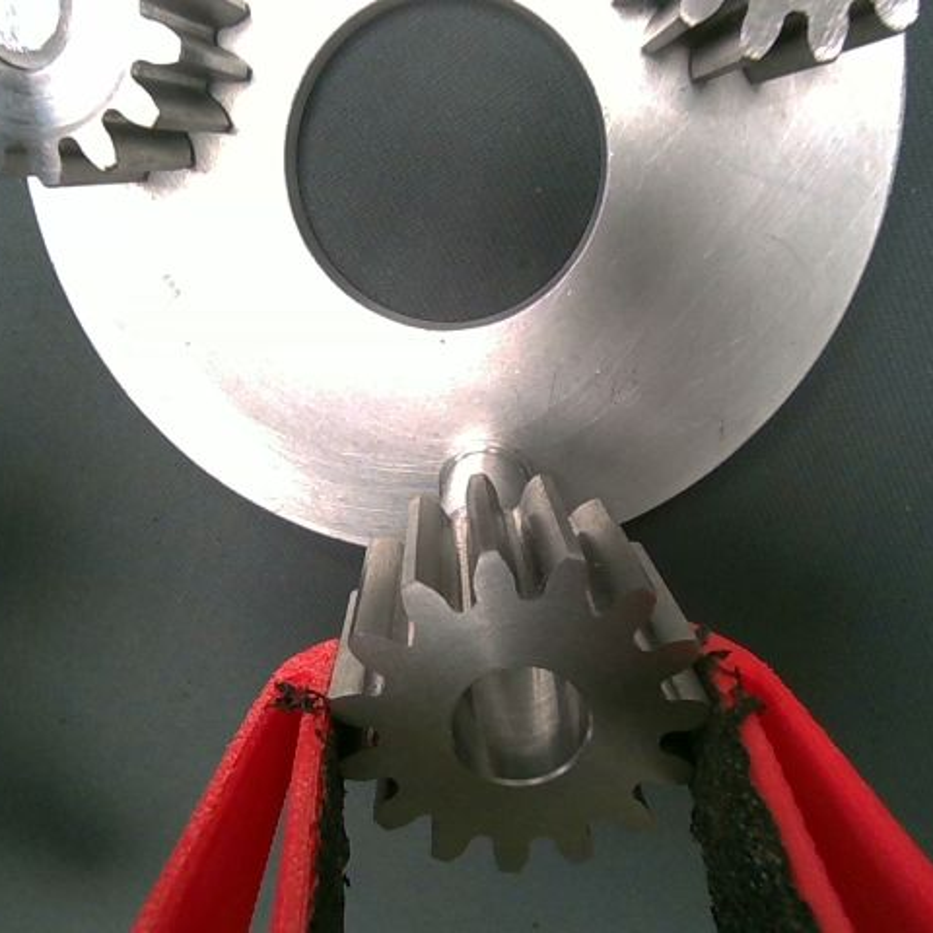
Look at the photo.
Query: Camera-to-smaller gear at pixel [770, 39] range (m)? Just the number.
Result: 0.085
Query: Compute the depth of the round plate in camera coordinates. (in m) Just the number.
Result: 0.123
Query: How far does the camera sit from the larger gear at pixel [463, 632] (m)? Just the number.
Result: 0.076
